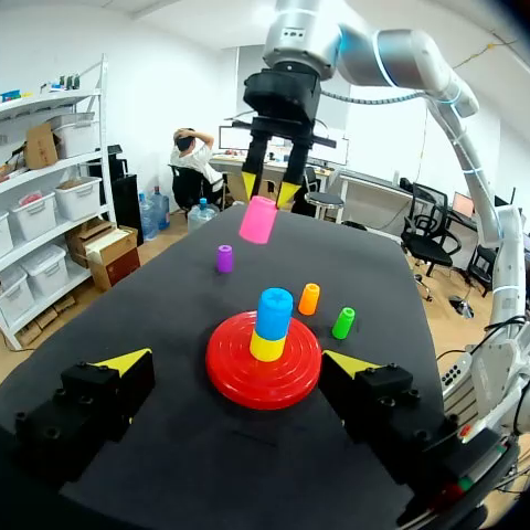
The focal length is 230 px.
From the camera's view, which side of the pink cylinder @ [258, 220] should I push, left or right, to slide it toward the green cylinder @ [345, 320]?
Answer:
left
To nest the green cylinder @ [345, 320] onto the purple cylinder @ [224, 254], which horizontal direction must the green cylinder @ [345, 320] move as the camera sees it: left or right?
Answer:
left
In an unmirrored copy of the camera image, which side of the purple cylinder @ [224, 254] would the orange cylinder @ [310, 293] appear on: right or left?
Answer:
right
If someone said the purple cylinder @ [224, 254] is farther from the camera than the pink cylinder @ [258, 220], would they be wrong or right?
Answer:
right
